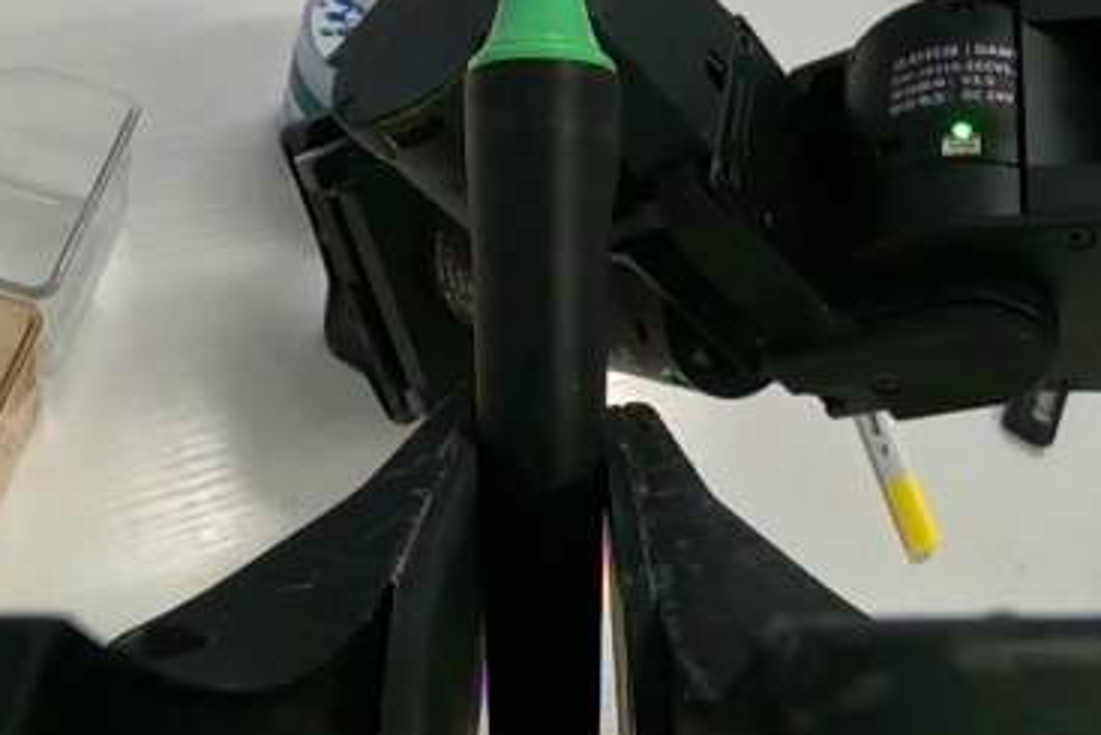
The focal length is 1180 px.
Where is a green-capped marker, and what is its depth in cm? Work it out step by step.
Location: (544, 88)
Endpoints: (475, 301), (604, 301)
Apparent size = 604 - 475 = 129 px
Physical size ≈ 1.3 cm
Depth = focal length × physical size / apparent size = 1180 × 1.3 / 129 = 11.9 cm
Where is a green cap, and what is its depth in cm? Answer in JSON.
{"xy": [544, 4], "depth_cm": 12.2}
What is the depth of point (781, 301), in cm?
24.1
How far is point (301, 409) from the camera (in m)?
0.418
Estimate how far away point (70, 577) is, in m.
0.366
